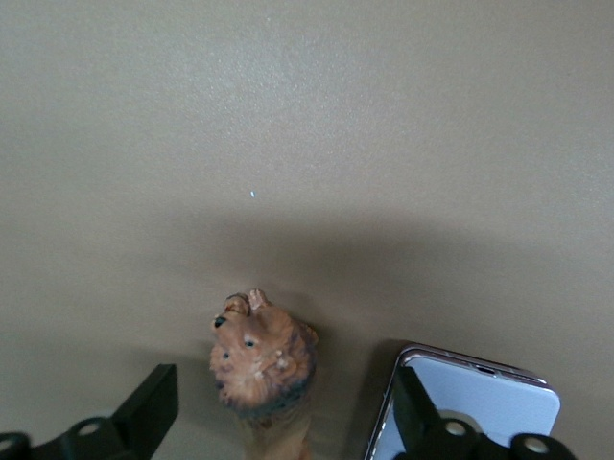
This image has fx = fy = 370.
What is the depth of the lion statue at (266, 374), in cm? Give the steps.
Real span ~ 3.1 cm
Edges: (211, 372), (314, 377)
Apparent span = sqrt((314 - 211)**2 + (377 - 372)**2) = 103 px
Distance = focal length * real span / apparent span = 370 * 3.1 / 103 = 11.1 cm
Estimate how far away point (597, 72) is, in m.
0.156
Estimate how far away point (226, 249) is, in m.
0.174
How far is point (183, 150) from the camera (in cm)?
16.6
